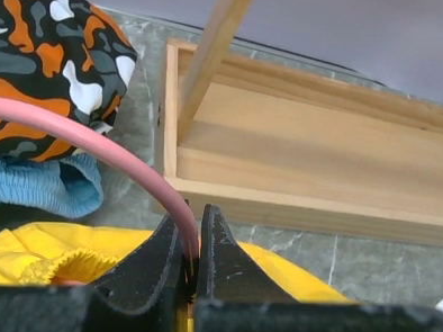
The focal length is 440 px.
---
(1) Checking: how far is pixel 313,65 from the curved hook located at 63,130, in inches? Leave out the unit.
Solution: 28.8
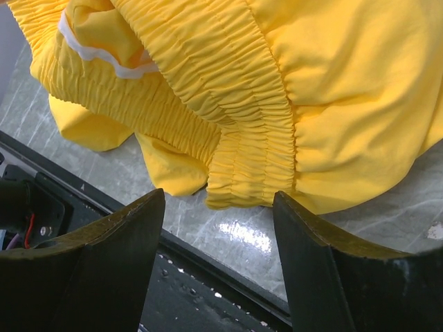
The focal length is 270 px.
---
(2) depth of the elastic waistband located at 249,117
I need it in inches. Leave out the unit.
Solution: 5.3
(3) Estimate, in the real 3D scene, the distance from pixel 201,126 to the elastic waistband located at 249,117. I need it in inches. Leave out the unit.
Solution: 2.4
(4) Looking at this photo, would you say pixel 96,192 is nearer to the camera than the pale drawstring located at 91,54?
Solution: no
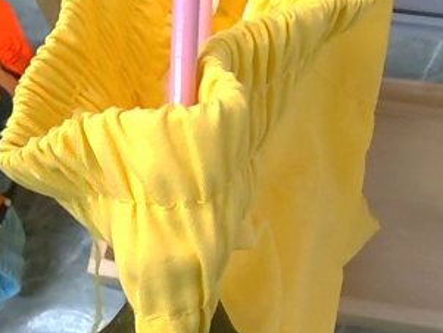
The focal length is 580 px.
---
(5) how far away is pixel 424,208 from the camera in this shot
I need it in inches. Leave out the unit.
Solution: 22.4
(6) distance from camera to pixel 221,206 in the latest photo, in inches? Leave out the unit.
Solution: 3.7
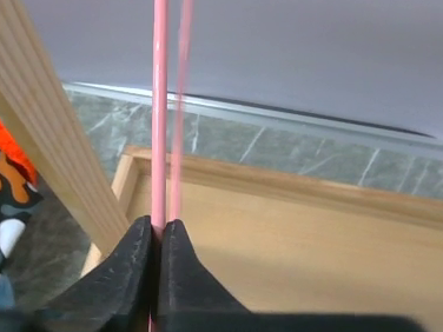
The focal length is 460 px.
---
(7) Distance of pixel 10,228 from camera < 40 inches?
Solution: yes
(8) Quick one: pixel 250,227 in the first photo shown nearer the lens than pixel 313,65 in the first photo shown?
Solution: yes
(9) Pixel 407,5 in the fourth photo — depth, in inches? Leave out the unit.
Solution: 18.5
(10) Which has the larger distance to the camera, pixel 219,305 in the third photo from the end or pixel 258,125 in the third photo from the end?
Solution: pixel 219,305 in the third photo from the end
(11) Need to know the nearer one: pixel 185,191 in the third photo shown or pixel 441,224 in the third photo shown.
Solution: pixel 185,191 in the third photo shown
